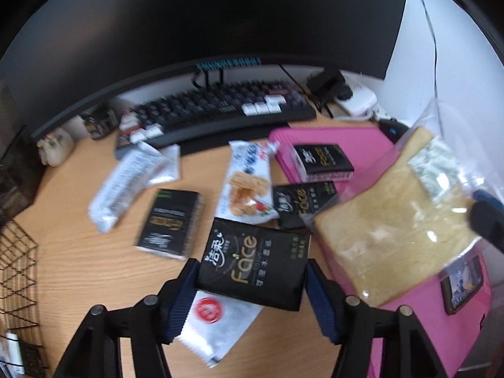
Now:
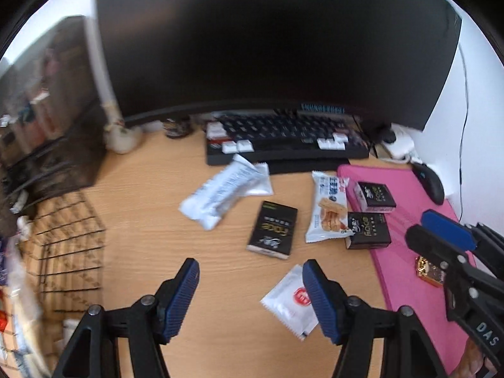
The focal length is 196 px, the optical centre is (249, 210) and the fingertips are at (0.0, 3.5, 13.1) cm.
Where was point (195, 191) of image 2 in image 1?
[97, 191]
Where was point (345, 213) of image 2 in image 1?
[267, 187]
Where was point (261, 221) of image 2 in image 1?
[151, 215]
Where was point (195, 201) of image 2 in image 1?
[95, 203]
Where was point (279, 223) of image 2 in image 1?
[171, 215]
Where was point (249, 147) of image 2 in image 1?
[157, 131]
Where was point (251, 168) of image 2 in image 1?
[151, 154]
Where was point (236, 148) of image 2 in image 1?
[143, 135]
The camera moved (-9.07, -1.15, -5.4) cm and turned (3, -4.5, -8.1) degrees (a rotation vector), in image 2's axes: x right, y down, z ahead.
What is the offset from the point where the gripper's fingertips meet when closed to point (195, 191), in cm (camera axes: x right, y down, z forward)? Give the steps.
Match in image 1: (97, 191)
Lens distortion: too large to triangulate
Depth by eye ≈ 25.0 cm
Right of the camera = (x − centre x) × depth ÷ focal length = (195 − 249) × 25.0 ÷ 196 = -6.9 cm
Down from the camera = (y − centre y) × depth ÷ focal length = (191 − 210) × 25.0 ÷ 196 = -2.4 cm
From the fingertips = (right, down, depth) − fingertips = (-6.9, -2.4, 25.0) − (0.0, 3.5, 13.1) = (-6.9, -5.9, 11.9) cm
Would closing now pinch that exact spot? no
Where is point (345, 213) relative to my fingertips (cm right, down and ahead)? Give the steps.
Match in image 1: (267, 187)
Lens distortion: too large to triangulate
Depth by eye ≈ 22.5 cm
Right of the camera ≈ 12.1 cm
Down from the camera ≈ 0.4 cm
From the fingertips = (right, down, depth) − fingertips = (12.1, 0.4, 22.5) − (0.0, 3.5, 13.1) = (12.1, -3.1, 9.4) cm
Would closing now pinch that exact spot? no
